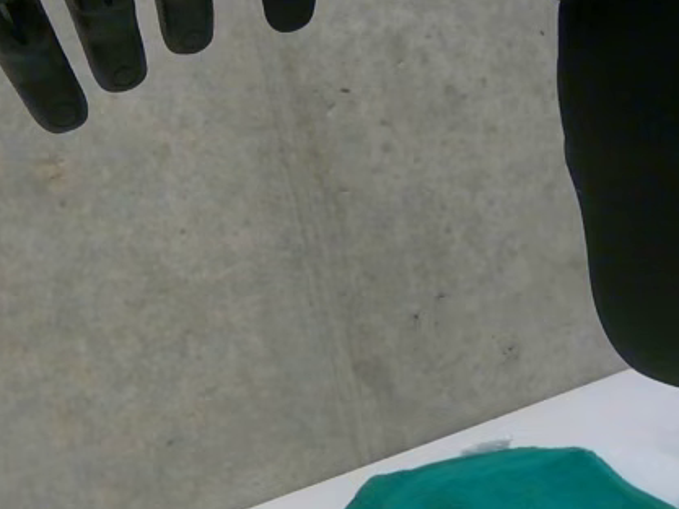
Query: What distance is pixel [285, 178] from the camera at?
Result: About 709 millimeters from the camera.
Query: Depth estimate for pixel [28, 347], please.
Result: Pixel [28, 347] sits about 635 millimeters away.
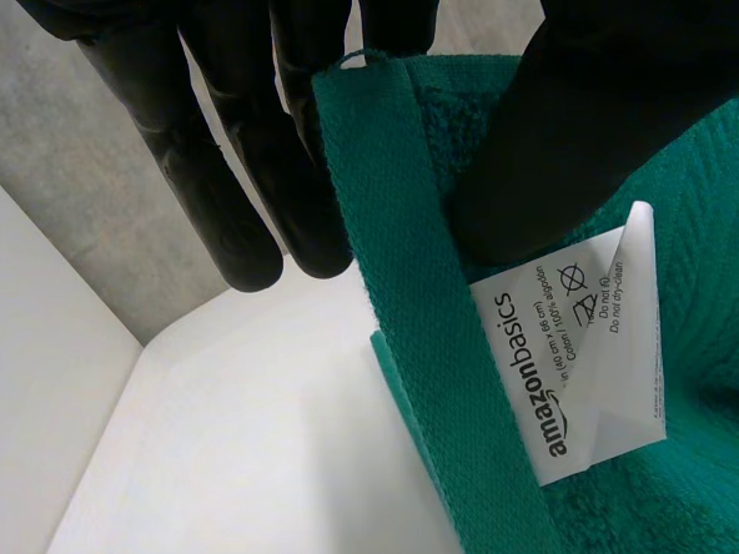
Query: What distance is pixel [187, 270] from the camera at?
Result: About 655 millimeters from the camera.
Query: Depth estimate for pixel [66, 97], please.
Result: Pixel [66, 97] sits about 564 millimeters away.
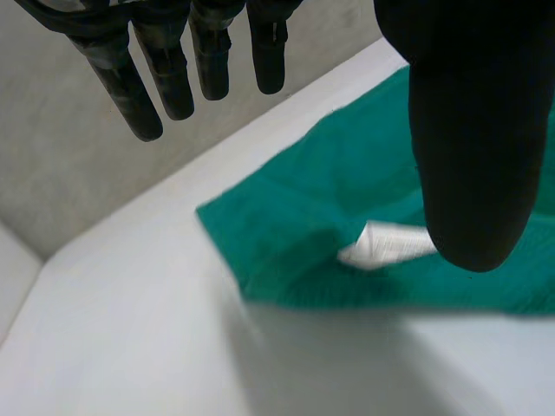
Query: What distance is pixel [67, 289] from the camera at?
Result: About 467 millimeters from the camera.
Query: Depth estimate for pixel [21, 352], please.
Result: Pixel [21, 352] sits about 386 millimeters away.
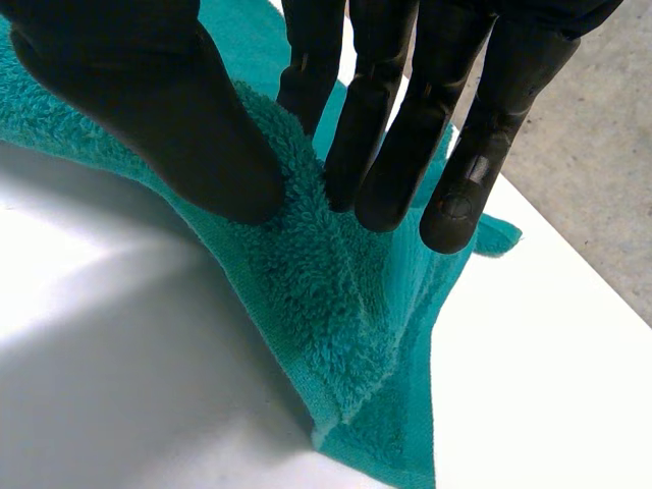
Query: What distance is pixel [610, 101] from the camera at?
Result: About 524 millimeters from the camera.
Query: Depth estimate for pixel [621, 297], please.
Result: Pixel [621, 297] sits about 580 millimeters away.
